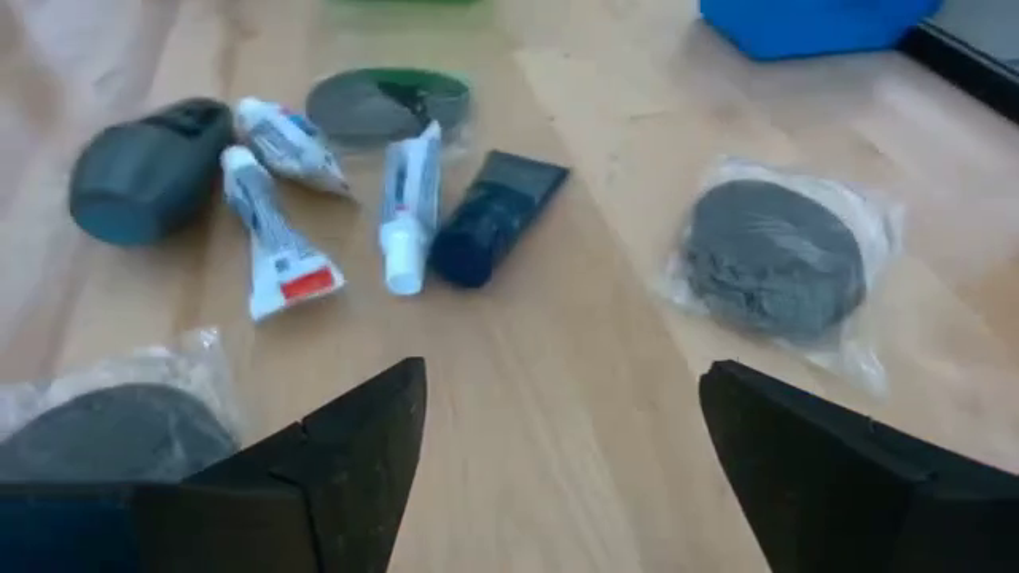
To get the grey oblong bottle over to the dark tube, would it have to go right or left in the image?
Answer: right
Is the dark tube narrow enough to fit between fingers with a 1.9 centimeters opening?
Answer: no
